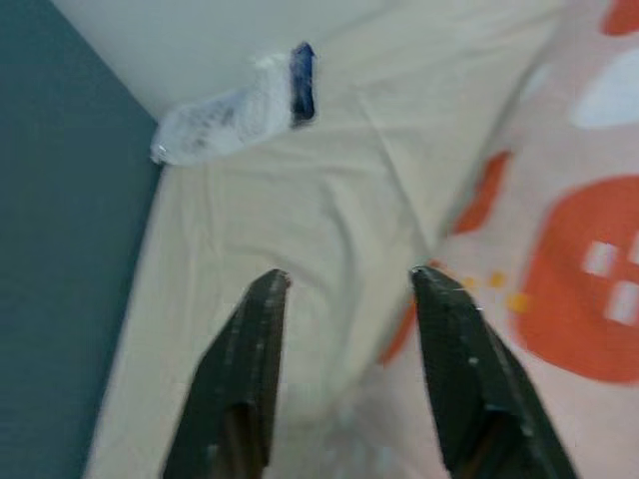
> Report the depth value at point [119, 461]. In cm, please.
The depth is 42.2 cm.
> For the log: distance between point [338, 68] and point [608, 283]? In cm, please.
About 60.0 cm, straight-line.
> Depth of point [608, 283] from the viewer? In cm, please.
15.4 cm.
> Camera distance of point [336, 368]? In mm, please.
373 mm, roughly.
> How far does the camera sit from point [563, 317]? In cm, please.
Roughly 15.8 cm from the viewpoint.
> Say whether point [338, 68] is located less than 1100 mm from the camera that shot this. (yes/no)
yes
